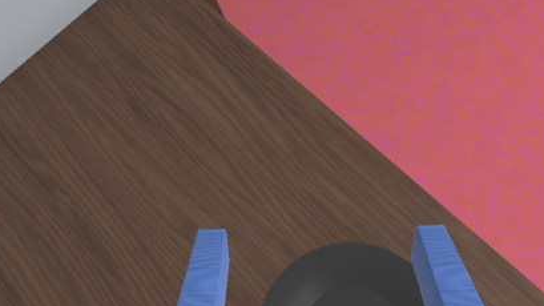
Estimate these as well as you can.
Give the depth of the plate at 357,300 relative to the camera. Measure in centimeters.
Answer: It's roughly 41.1 centimeters from the lens.
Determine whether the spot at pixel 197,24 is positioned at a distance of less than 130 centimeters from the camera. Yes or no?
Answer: yes
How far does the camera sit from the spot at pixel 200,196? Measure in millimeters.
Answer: Maybe 475 millimeters.
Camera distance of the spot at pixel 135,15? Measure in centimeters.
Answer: The spot at pixel 135,15 sits about 56.6 centimeters away.
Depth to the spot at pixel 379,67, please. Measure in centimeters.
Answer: It's roughly 133.2 centimeters from the lens.
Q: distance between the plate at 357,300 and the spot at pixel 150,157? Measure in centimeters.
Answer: Best guess: 23.6 centimeters.
